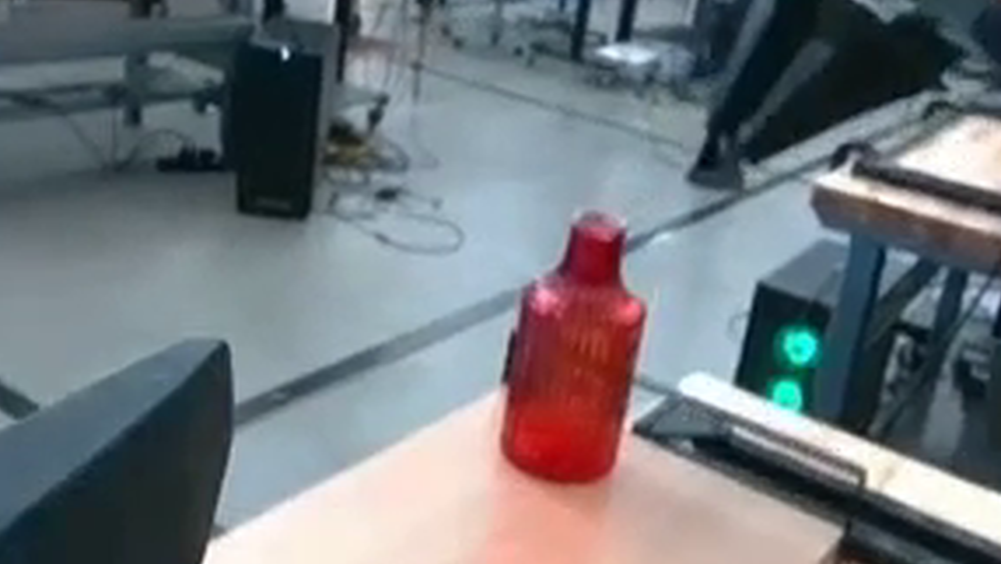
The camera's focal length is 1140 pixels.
the red vase how wide
Give it in centimeters. If it isn't there, say can't see it. -> roughly 5.9 centimeters
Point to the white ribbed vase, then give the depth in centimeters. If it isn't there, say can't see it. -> can't see it
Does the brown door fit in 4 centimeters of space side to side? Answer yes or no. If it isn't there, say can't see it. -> can't see it
